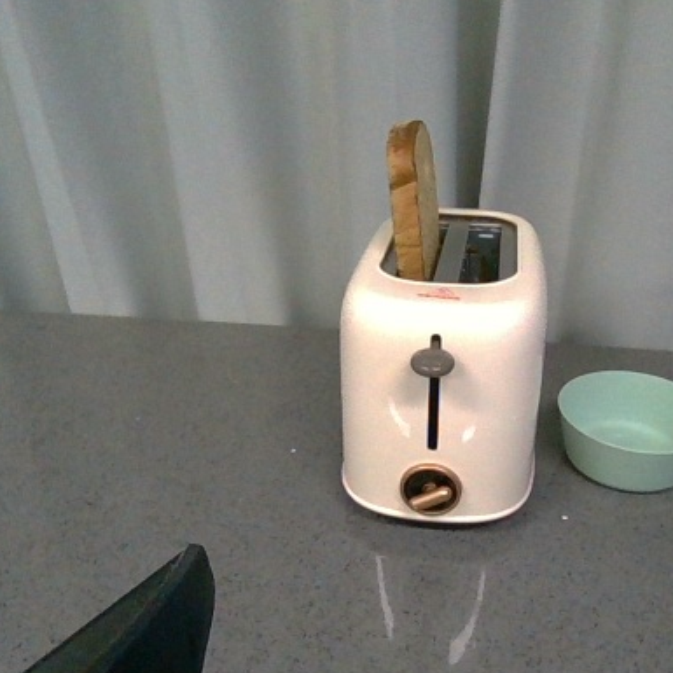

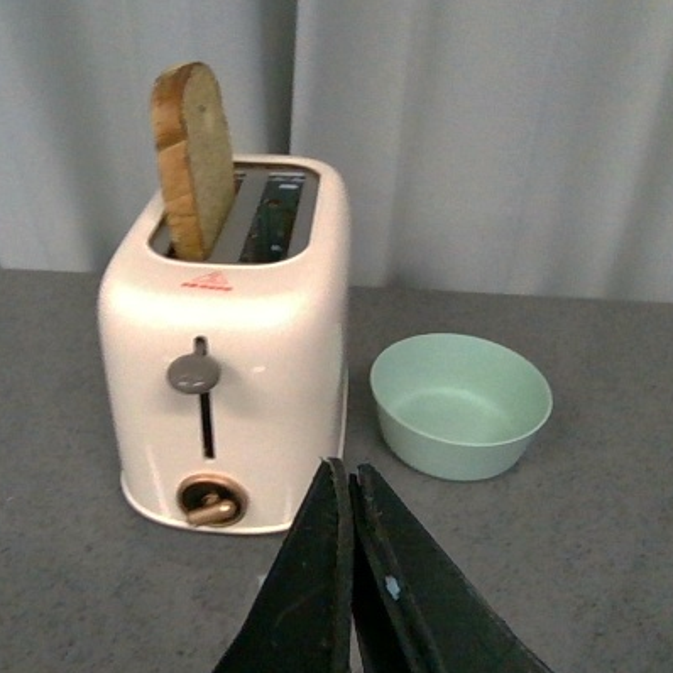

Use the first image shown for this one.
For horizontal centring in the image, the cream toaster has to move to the left.
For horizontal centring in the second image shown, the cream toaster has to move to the right.
